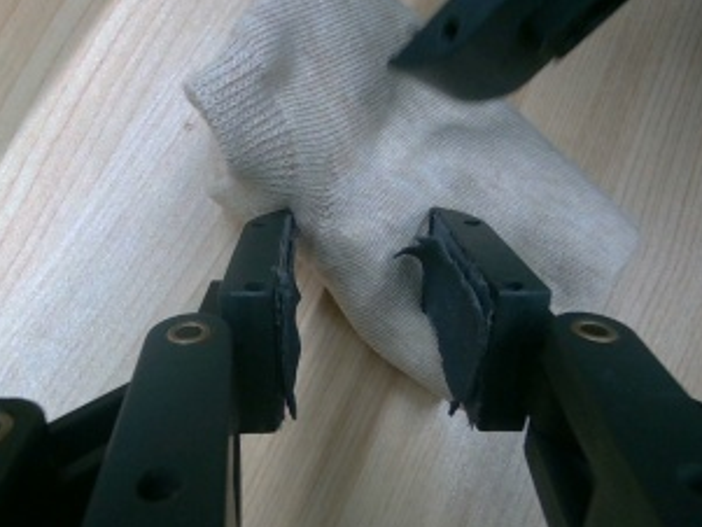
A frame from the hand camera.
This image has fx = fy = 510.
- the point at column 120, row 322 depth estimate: 11.9 centimetres
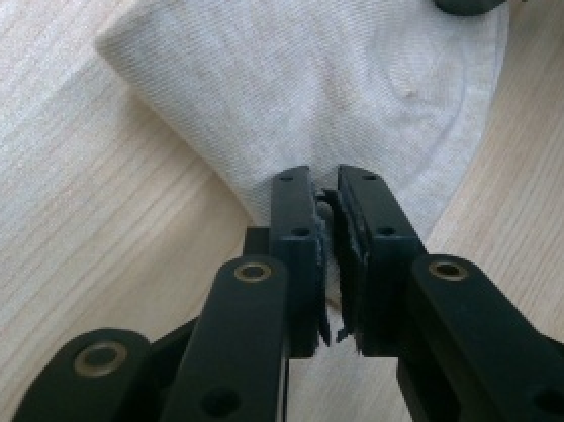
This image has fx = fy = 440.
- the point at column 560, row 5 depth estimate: 15.1 centimetres
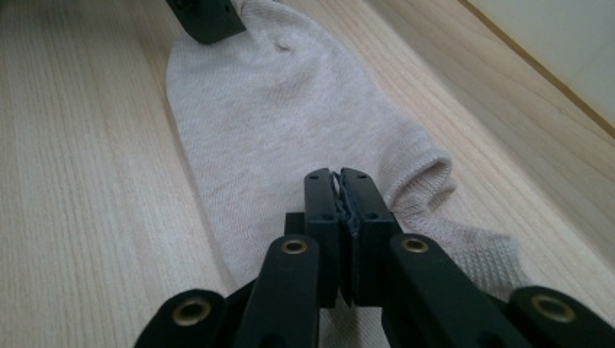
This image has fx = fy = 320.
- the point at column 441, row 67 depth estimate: 14.6 centimetres
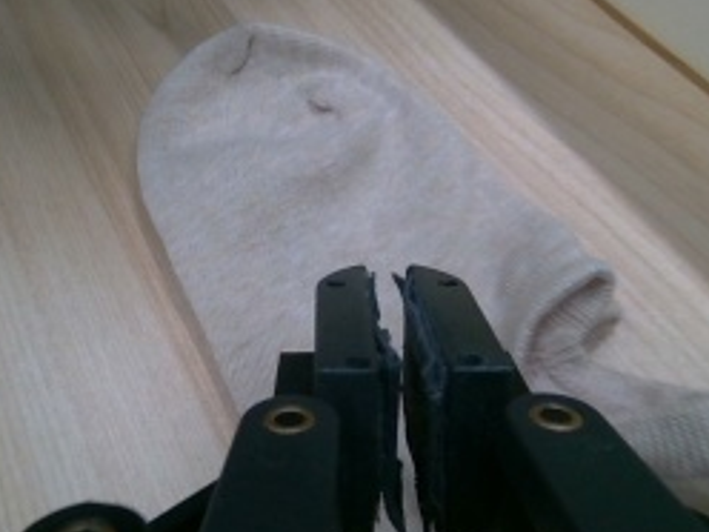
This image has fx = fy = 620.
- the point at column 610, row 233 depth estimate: 15.6 centimetres
